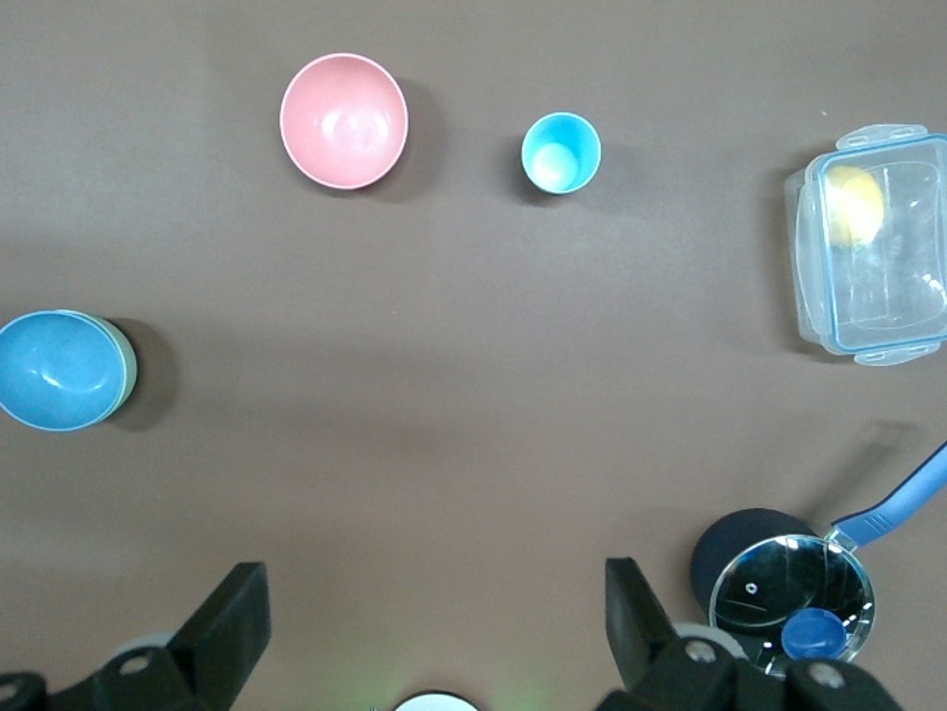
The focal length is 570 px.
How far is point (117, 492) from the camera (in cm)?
72.4
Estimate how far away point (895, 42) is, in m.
0.600
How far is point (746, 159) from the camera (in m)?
0.625
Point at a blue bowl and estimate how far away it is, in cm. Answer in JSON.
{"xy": [67, 362], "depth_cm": 66.1}
